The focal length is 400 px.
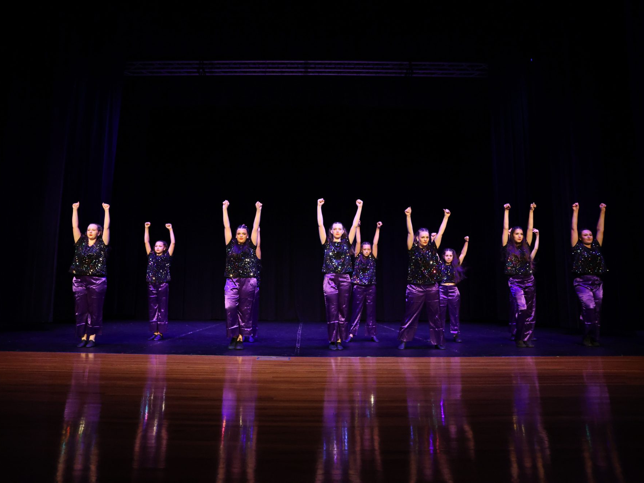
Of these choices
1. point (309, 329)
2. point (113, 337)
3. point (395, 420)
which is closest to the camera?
point (395, 420)

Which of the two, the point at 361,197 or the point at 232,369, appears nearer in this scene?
the point at 232,369

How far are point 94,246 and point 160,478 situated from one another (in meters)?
4.87

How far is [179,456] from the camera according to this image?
151cm

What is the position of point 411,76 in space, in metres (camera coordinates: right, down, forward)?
(2.12, -3.89, 9.37)

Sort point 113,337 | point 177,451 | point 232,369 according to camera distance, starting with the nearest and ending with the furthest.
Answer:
point 177,451
point 232,369
point 113,337

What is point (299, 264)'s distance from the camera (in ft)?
33.8

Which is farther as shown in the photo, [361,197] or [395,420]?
[361,197]

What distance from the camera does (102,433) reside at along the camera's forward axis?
177 centimetres

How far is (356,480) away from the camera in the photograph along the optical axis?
1334 millimetres

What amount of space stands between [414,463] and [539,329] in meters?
7.89

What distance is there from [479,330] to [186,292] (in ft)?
22.8

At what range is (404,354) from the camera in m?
4.56

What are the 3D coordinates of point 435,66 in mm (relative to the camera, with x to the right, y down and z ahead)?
(2641, -4081, 9262)

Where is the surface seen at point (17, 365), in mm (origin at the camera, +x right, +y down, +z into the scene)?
(-2729, 1114, 3513)

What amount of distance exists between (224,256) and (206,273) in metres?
0.65

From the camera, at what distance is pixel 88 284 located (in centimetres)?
534

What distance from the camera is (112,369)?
3457 mm

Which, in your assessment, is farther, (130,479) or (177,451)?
(177,451)

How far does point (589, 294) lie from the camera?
17.8ft

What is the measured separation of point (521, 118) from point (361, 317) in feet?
19.9

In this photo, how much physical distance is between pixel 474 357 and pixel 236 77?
8.17 metres

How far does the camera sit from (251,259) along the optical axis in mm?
5266
